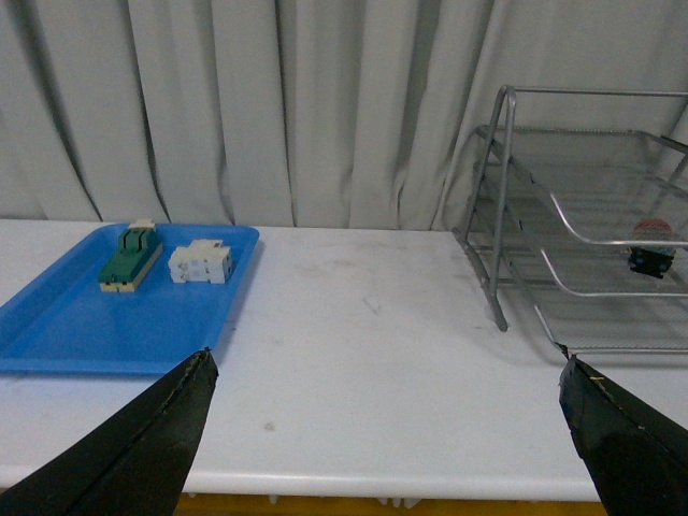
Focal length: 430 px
Query: How far off is the spot at pixel (252, 419) from whoever took this picture, in millimeters? Answer in JSON.
Result: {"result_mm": 402}
Query: Give me the depth of the green switch near (130, 258). Answer in millimeters. Answer in JSON.
Result: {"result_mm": 582}
Query: Please report the distance between the lens and the spot at pixel (346, 302). Answer in millimeters. Answer in JSON.
Result: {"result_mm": 569}
Query: Which is closer to where the photo was taken from, the blue tray near (66, 323) or the spot at pixel (397, 101)? Answer in JSON.
Result: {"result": "blue tray near (66, 323)"}
Query: Tell me whether the spot at pixel (363, 355) is closer to the camera than the spot at pixel (515, 22). Answer in JSON.
Result: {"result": true}
Query: Compared with the spot at pixel (441, 96), is the spot at pixel (456, 456) farther from the camera? Answer in JSON.
Result: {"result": false}
Query: Estimate the distance that separates the blue tray near (66, 323) and the spot at pixel (441, 96). Answer in millimeters. Answer in JSON.
Result: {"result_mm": 575}
Query: dist the green switch near (130, 258) to the spot at pixel (346, 302), in millimeters? Answer in JSON.
Result: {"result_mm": 300}
